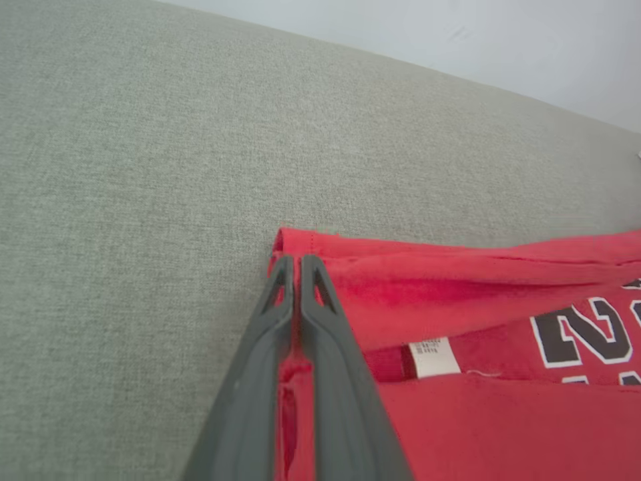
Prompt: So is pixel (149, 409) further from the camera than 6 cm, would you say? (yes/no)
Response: yes

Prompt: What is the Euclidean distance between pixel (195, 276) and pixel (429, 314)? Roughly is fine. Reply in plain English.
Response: roughly 11 cm

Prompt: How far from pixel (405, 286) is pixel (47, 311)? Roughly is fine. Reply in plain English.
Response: ~15 cm

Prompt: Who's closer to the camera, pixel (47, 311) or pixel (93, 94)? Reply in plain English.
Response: Pixel (47, 311) is the nearer one.

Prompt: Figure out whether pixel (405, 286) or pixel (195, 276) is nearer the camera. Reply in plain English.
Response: Pixel (195, 276), it seems.

